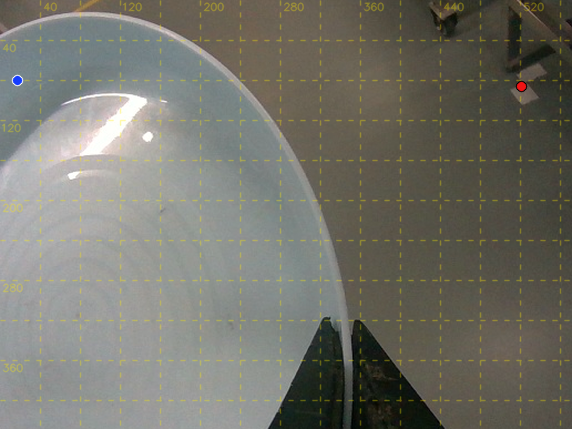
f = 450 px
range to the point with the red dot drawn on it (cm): 124.0
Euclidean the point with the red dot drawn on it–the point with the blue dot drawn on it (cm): 136.3
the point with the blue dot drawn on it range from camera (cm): 14.8
